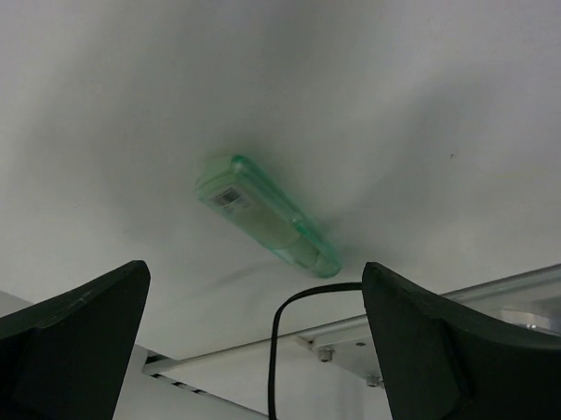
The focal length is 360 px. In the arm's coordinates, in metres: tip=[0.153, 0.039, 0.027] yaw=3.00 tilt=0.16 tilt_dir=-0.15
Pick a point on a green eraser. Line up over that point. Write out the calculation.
Green eraser: at (265, 216)
Where the gripper would land: (259, 239)
Gap right in the image: about 0.003 m
Gap up in the image: about 0.014 m
Image right, in the arm's axes = (cos(yaw), sin(yaw)) = (cos(3.00), sin(3.00)) = (-0.990, 0.141)
Image up, in the arm's axes = (-sin(yaw), cos(yaw)) = (-0.141, -0.990)
Move = gap right * image right + gap up * image up = 0.003 * (-0.990, 0.141) + 0.014 * (-0.141, -0.990) = (-0.005, -0.013) m
New position = tip + move = (0.153, 0.039) + (-0.005, -0.013) = (0.148, 0.026) m
Distance to move = sqrt((-0.005)^2 + (-0.013)^2) = 0.014 m
Lined up to begin with (within 0.02 m)? 0.014 < 0.02, so yes
